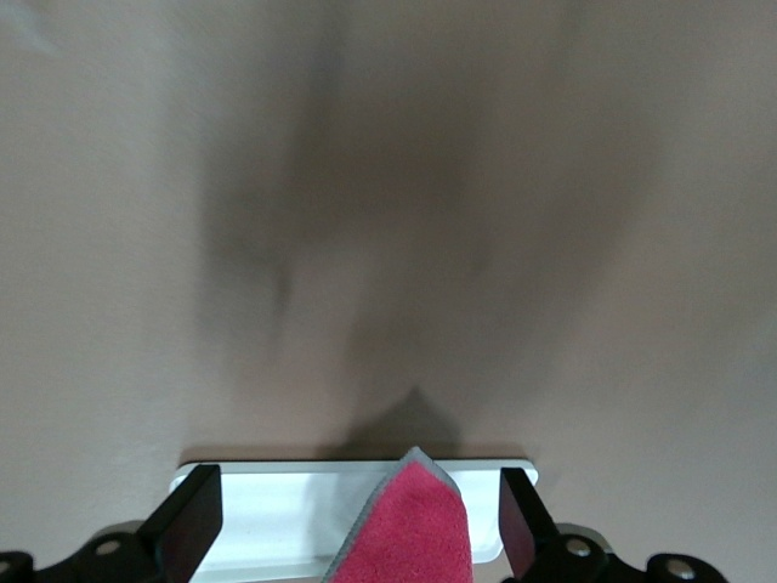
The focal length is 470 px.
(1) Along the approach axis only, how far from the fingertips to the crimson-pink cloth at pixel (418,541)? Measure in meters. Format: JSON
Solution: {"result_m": 0.065}
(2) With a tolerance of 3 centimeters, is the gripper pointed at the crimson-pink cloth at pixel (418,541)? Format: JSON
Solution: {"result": false}
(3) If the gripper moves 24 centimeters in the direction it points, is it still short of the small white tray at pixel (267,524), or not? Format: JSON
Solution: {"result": false}
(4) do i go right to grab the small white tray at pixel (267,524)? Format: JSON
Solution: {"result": false}
